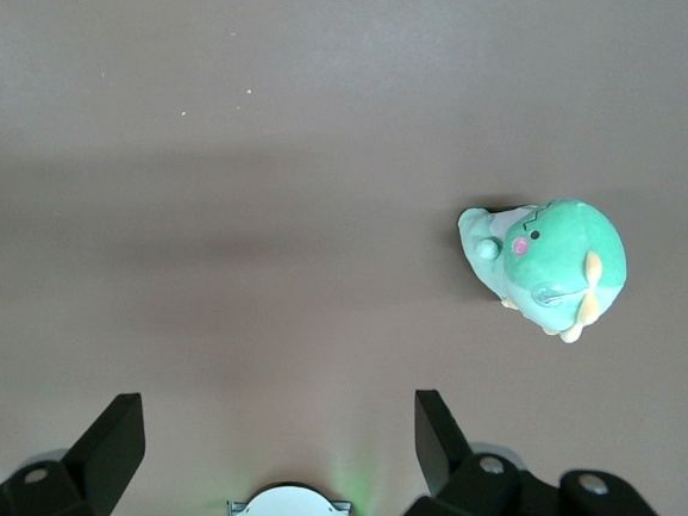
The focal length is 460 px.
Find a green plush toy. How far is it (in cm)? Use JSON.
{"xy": [551, 260], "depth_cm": 40.7}
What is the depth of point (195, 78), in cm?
51.8
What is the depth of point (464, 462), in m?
0.110
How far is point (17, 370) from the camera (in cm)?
63.6
